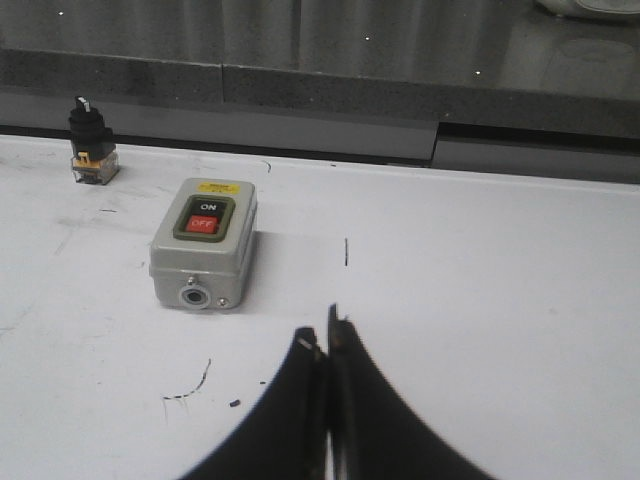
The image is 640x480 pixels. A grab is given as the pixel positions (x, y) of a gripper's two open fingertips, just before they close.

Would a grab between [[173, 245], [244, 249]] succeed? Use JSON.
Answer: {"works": false, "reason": "too_narrow"}

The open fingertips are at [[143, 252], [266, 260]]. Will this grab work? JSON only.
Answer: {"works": true}

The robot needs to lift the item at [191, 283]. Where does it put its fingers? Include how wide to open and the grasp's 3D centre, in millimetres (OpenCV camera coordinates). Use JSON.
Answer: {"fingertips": [[150, 235], [271, 252]], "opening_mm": 89, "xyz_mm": [-76, 12, 355]}

